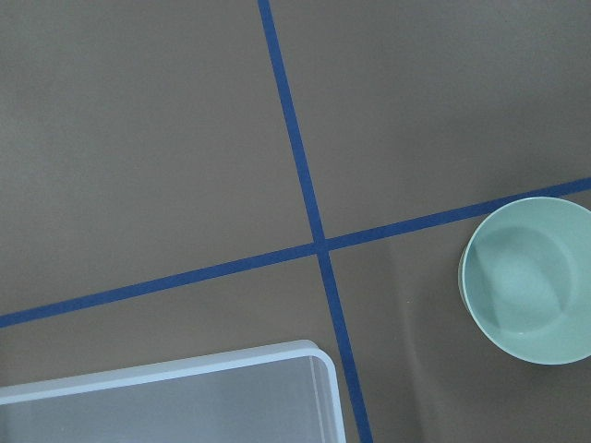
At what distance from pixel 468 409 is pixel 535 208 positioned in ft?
0.547

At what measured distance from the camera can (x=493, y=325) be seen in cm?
34.6

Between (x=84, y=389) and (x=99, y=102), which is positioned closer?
(x=84, y=389)

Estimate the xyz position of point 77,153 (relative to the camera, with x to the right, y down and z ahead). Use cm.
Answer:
(-19.2, -6.2, 37.7)

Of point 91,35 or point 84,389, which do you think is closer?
point 84,389

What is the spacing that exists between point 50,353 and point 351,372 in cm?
25.1

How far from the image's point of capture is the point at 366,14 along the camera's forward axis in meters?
0.382

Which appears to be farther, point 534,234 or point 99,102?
point 99,102

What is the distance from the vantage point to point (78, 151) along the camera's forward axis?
14.86 inches

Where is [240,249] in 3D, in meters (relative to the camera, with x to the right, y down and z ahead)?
(-0.047, 0.022, 0.362)

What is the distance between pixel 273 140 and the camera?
0.372 meters

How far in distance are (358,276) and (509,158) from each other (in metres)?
0.162

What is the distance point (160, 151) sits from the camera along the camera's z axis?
37.5 centimetres

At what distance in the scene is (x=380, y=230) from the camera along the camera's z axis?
36.0 cm

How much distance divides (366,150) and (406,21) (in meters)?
0.123

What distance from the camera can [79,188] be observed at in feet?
1.225

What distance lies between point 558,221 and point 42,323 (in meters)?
0.429

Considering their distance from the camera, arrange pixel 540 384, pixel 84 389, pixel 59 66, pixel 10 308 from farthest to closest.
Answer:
pixel 59 66 → pixel 10 308 → pixel 540 384 → pixel 84 389

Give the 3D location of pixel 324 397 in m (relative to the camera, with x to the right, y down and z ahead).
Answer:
(0.023, 0.136, 0.338)

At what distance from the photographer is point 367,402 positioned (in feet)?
1.129

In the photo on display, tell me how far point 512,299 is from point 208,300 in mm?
249

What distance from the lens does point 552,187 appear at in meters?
0.360

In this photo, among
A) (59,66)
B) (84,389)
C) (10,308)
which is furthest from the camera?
(59,66)
